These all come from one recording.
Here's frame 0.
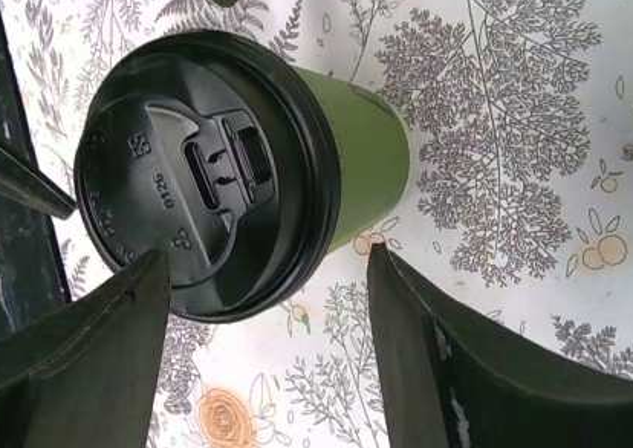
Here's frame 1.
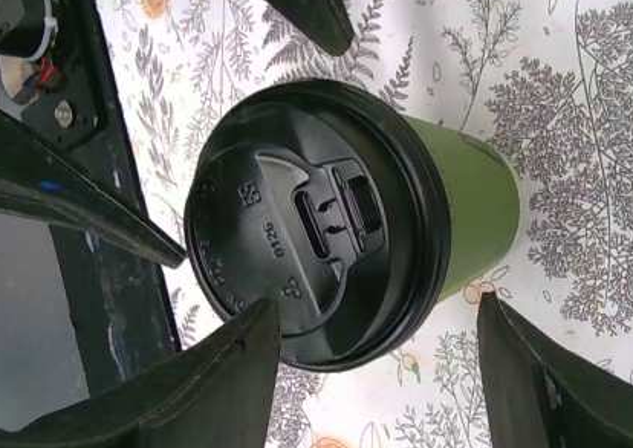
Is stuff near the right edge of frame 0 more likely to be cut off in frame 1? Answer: Yes
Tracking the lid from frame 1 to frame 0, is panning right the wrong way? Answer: Yes
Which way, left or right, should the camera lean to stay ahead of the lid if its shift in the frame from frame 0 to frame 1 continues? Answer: Right
